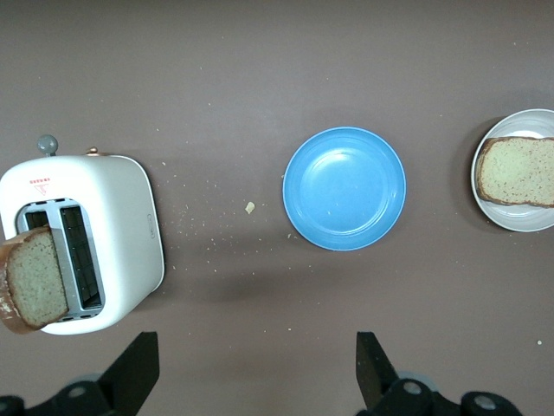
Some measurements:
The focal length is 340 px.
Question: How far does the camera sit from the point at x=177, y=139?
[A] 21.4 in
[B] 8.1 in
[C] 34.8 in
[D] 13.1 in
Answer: A

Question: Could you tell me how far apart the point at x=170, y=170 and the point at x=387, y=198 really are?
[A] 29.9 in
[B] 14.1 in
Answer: B

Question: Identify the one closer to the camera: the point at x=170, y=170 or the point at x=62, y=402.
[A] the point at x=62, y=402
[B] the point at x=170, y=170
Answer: A

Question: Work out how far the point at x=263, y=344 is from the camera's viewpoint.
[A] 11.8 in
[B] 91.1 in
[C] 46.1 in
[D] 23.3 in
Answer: D

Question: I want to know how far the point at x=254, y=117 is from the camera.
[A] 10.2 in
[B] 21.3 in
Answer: B

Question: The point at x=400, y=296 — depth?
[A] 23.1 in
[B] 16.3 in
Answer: A

